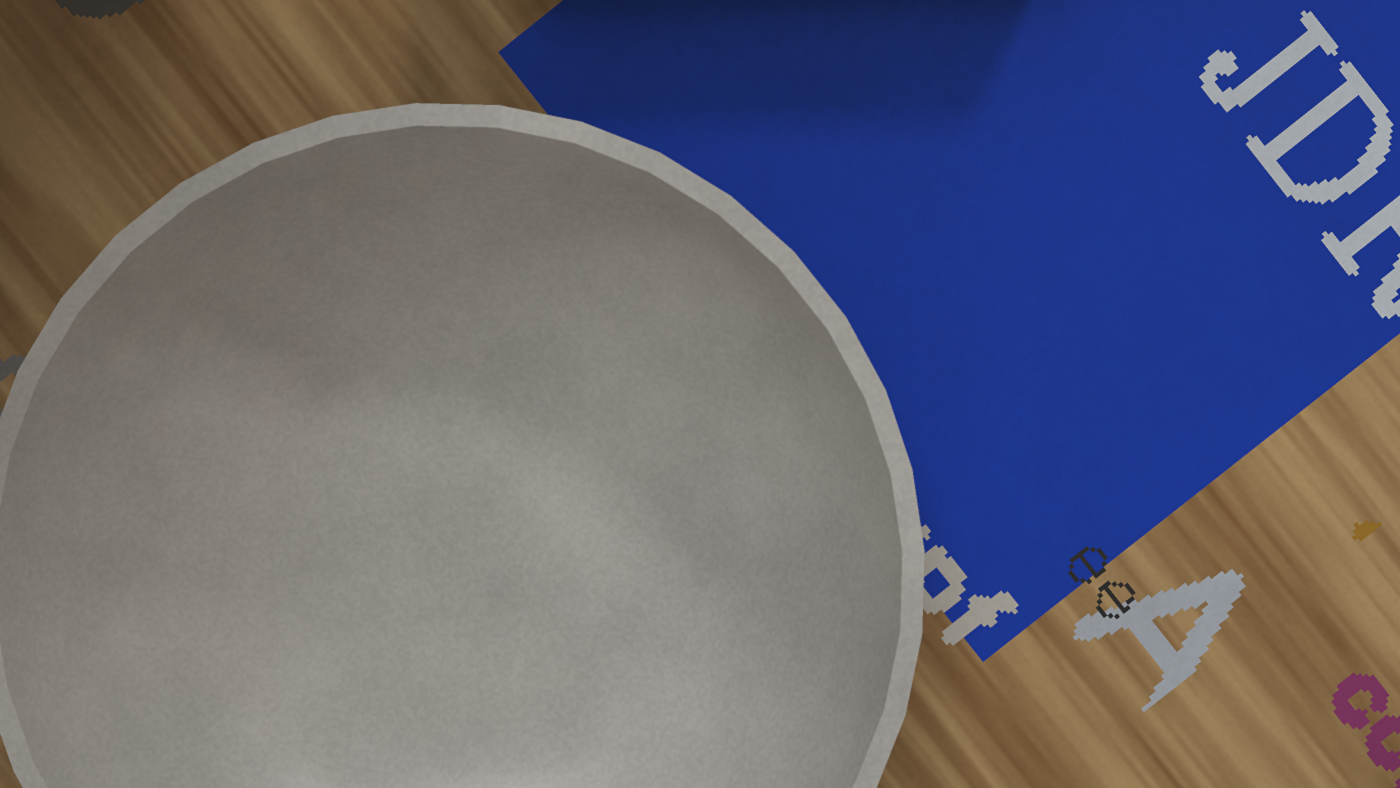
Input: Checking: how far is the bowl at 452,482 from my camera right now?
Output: About 24.2cm from the camera.
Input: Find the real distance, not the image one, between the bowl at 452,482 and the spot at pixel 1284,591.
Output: Looks like 13.2cm.
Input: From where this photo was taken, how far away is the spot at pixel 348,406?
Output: Roughly 24.2cm.
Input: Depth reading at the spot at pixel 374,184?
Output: Around 22.3cm.
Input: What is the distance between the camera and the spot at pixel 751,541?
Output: Roughly 23.9cm from the viewpoint.
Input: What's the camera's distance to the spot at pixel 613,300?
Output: Its depth is about 23.6cm.
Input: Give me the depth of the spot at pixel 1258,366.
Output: About 24.6cm.
